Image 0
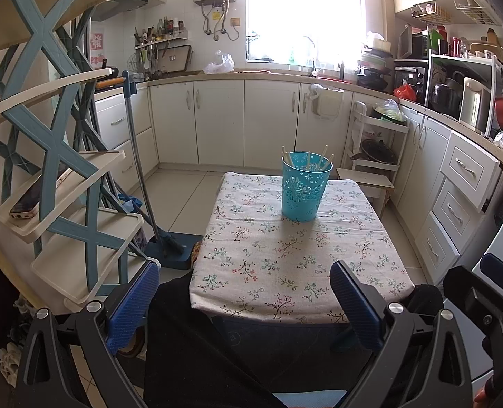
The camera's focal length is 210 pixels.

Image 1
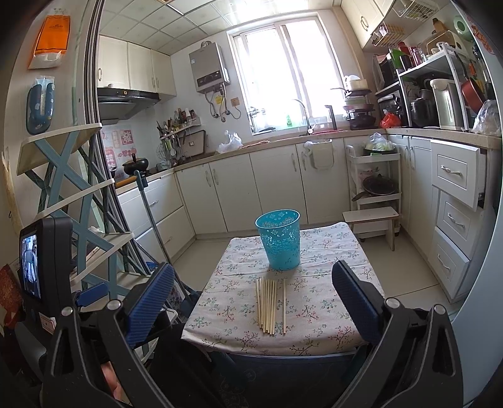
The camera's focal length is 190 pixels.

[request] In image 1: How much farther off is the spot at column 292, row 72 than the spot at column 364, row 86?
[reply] The spot at column 292, row 72 sits 14.5 in further back.
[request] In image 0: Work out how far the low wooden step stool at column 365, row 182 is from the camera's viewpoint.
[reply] That's 45.0 in.
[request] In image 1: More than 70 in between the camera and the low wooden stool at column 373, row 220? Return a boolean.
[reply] False
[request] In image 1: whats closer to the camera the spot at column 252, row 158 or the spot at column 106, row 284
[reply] The spot at column 106, row 284 is nearer the lens.
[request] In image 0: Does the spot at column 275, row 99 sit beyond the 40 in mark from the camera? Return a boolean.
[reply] True
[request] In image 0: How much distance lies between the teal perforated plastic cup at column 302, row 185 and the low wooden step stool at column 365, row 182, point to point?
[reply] The distance is about 33.7 in.
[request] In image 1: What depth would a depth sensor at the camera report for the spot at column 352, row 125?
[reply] Depth: 60.2 in.
